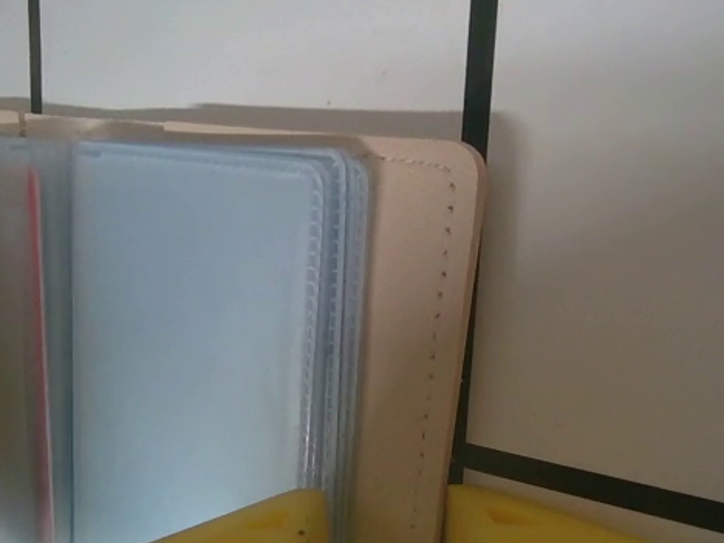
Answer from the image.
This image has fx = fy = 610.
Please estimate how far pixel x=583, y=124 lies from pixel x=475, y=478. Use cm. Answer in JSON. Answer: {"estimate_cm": 5.2}
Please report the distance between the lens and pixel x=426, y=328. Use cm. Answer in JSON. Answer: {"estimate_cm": 8.5}
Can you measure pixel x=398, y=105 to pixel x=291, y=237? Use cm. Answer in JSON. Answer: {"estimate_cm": 2.5}
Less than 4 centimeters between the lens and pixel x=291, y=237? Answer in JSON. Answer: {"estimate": false}
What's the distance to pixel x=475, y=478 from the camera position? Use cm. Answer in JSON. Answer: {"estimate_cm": 8.9}
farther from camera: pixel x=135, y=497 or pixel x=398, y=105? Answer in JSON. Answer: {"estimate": "pixel x=135, y=497"}
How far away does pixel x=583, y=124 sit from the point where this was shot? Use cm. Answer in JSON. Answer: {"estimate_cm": 7.8}
